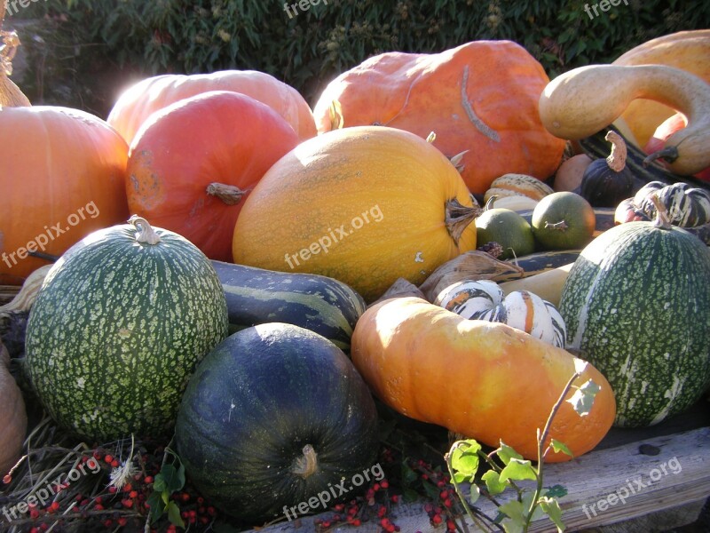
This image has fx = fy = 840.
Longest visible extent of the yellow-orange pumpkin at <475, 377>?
around 26.8 centimetres
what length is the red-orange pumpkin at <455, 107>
around 45.0 centimetres
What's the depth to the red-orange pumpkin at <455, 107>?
around 157.1 centimetres
